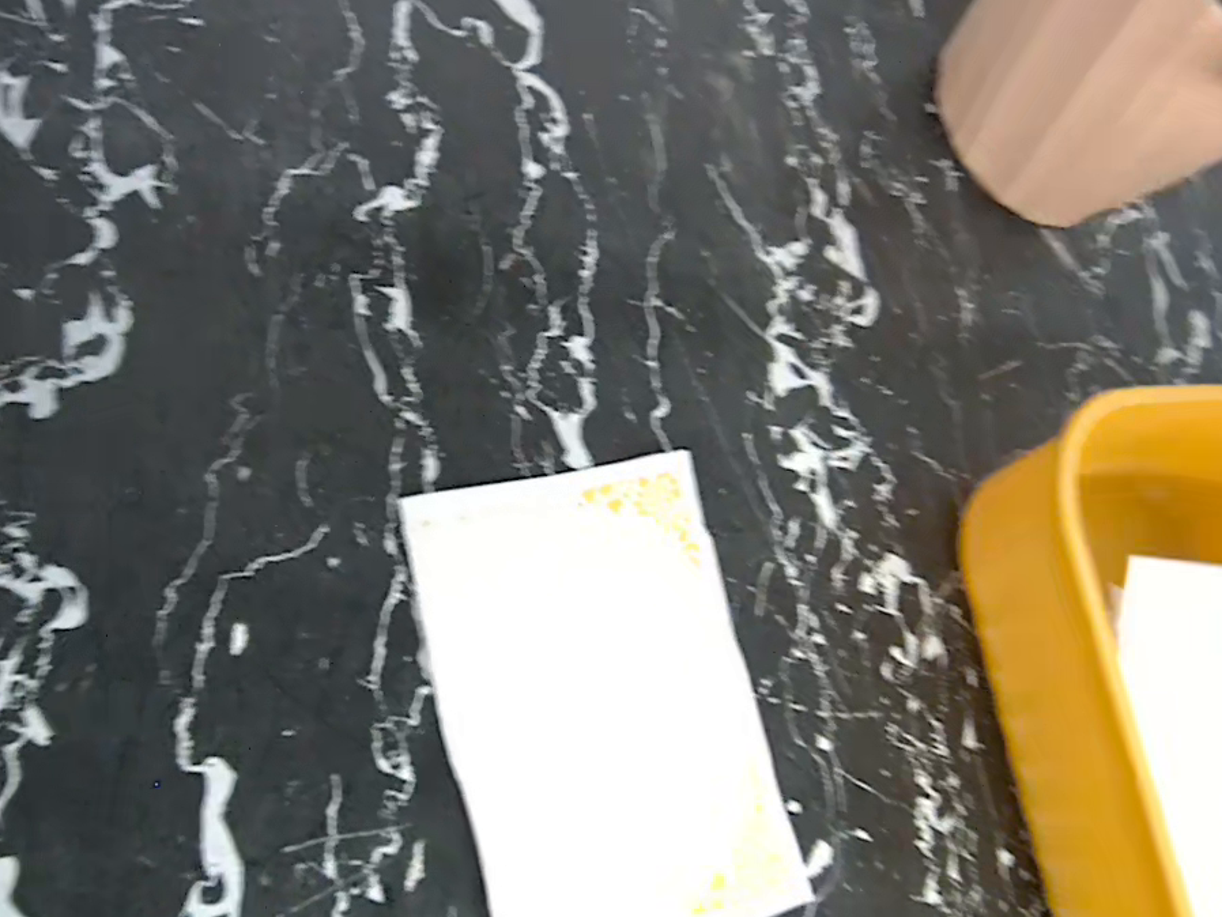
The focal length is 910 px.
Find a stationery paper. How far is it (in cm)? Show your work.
Location: (580, 651)
Opposite edges: (452, 765), (752, 692)
Span in the image = √((752 - 452)² + (765 - 692)²) = 309 px
Real span ≈ 10.0 cm
Depth = focal length · real span / span in the image = 910 · 10.0 / 309 = 29.4 cm
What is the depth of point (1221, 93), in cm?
33.3
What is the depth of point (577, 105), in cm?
35.6
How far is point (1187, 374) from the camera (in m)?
0.45
